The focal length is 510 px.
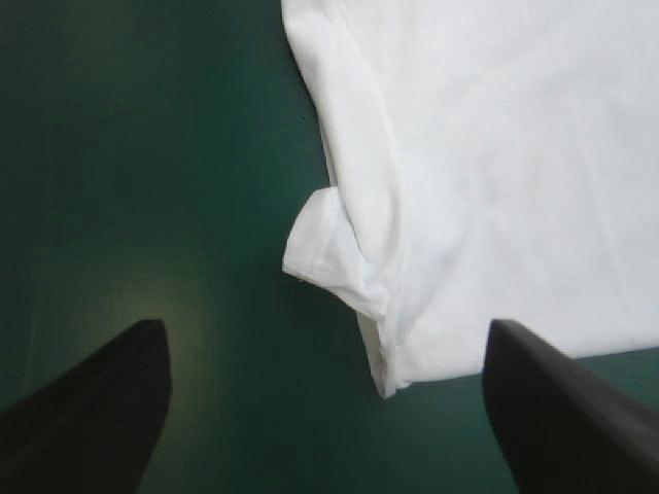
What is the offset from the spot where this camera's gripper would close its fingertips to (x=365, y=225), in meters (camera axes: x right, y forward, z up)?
(0.021, 0.163, 0.029)

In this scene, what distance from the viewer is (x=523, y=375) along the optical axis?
0.099 metres

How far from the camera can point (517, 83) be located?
0.305 metres

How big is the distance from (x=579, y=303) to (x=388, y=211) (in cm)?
11.8

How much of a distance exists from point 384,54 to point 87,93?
0.620 ft

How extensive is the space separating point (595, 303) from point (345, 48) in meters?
0.205

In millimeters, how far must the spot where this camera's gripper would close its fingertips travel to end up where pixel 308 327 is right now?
184

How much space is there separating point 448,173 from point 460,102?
1.75 inches

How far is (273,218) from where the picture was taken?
30.9 cm

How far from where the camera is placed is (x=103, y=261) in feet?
1.029

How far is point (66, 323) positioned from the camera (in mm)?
310

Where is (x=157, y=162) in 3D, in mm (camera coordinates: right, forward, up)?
(-105, 318, 37)

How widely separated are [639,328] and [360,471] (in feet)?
0.572

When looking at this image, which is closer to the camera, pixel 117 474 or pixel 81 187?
pixel 117 474

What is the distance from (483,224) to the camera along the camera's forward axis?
295mm

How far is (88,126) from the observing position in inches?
12.75

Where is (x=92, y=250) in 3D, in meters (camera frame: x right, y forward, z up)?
(-0.143, 0.315, -0.018)

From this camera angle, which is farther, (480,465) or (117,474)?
(480,465)

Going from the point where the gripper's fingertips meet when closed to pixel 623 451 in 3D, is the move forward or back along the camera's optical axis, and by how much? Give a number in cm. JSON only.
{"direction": "back", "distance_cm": 5.1}

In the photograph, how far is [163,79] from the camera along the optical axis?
1.062 ft

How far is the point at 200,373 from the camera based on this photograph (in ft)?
0.990

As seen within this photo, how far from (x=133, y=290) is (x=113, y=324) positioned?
23mm

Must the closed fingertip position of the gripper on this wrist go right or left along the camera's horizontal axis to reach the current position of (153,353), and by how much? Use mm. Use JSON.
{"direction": "left", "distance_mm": 38}

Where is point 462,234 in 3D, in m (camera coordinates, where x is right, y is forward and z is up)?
(0.079, 0.294, -0.007)
